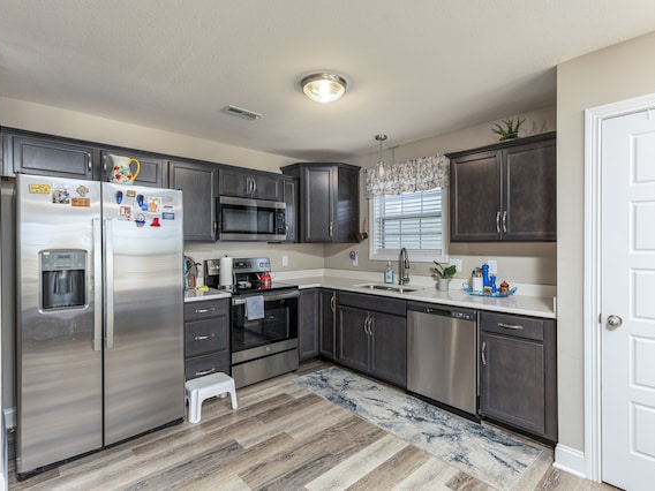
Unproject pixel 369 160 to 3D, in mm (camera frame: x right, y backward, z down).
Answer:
(510, -4340, -1015)

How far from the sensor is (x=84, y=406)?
2.30 metres

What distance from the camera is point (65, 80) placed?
2449mm

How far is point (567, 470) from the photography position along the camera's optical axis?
2.09 m

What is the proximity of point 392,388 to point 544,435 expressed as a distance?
1.30 metres

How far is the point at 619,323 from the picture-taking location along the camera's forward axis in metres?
1.92

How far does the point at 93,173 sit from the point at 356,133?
2.26 m

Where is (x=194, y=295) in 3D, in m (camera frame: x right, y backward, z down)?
(-1.14, -3.15, 0.43)

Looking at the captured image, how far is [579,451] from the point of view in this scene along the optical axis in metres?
2.07

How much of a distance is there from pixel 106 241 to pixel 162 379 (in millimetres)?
1034

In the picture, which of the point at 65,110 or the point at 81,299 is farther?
the point at 65,110

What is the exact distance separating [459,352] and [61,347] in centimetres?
264

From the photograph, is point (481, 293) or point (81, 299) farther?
point (481, 293)

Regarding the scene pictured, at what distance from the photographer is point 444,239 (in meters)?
3.57

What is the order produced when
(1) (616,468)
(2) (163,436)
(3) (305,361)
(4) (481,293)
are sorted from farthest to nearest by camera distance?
(3) (305,361)
(4) (481,293)
(2) (163,436)
(1) (616,468)

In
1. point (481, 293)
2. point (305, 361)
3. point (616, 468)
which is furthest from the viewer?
point (305, 361)

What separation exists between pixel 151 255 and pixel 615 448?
304 centimetres

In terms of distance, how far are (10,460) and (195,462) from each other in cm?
116

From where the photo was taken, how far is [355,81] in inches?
95.2

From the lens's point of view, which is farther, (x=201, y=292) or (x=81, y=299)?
(x=201, y=292)

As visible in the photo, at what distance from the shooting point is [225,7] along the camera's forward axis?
5.55 feet

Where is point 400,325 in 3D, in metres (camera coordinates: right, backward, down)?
(0.65, -3.17, 0.70)

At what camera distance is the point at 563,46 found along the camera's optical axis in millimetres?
1962
